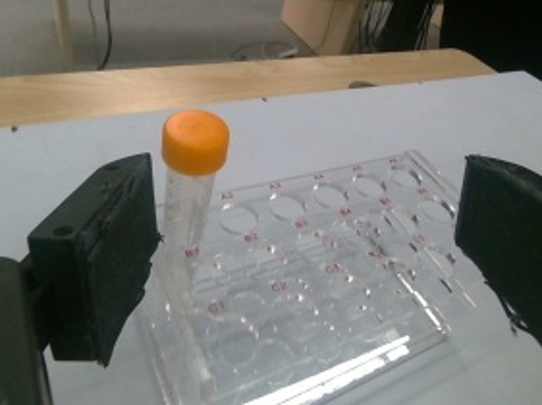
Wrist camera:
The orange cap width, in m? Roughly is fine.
0.02 m
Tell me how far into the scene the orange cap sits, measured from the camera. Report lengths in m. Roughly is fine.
0.13 m
